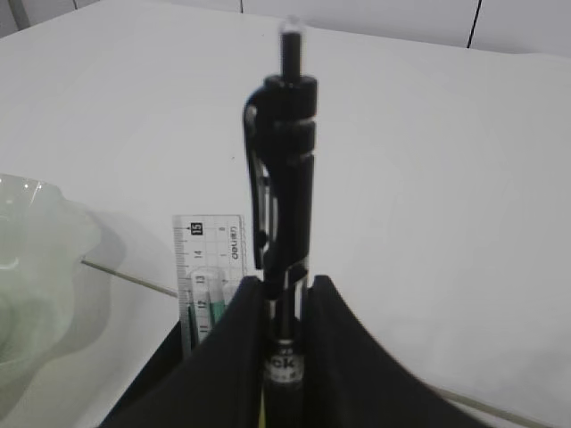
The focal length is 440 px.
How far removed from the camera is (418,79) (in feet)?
1.930

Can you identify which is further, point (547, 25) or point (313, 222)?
point (547, 25)

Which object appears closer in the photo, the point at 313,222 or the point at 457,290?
the point at 457,290

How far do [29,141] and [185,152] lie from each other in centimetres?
17.0

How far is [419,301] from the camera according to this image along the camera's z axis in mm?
305

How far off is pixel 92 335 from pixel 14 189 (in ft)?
0.415

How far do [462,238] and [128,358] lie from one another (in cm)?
26.1

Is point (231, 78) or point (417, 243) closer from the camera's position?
point (417, 243)

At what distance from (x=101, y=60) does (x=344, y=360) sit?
671 mm

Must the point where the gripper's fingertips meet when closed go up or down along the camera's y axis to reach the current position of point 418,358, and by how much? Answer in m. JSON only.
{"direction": "down", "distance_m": 0.074}

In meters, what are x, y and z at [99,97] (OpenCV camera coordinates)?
(-0.235, -0.124, 0.551)

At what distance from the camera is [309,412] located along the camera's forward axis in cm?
10.8

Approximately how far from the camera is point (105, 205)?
387mm

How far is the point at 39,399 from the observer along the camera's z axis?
0.826ft

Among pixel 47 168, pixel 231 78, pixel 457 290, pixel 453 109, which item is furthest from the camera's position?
pixel 231 78

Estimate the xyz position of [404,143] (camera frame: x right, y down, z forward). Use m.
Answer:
(0.125, -0.058, 0.468)

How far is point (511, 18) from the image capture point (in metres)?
0.653

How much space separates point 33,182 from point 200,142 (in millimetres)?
179

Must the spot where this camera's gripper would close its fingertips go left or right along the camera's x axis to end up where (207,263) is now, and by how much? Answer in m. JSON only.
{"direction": "left", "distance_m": 0.028}

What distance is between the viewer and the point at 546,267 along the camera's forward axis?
0.328 meters

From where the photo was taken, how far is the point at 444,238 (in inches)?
13.94

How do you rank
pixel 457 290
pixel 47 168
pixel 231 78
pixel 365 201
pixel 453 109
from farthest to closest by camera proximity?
pixel 231 78, pixel 453 109, pixel 47 168, pixel 365 201, pixel 457 290

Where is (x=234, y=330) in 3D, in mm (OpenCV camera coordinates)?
(-11, 27, 88)

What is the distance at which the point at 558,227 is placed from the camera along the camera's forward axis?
0.361 meters

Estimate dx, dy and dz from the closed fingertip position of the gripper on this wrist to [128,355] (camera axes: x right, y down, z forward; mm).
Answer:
(-97, 73, 153)

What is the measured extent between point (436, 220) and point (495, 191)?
0.246 ft

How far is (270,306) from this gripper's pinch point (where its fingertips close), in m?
0.014
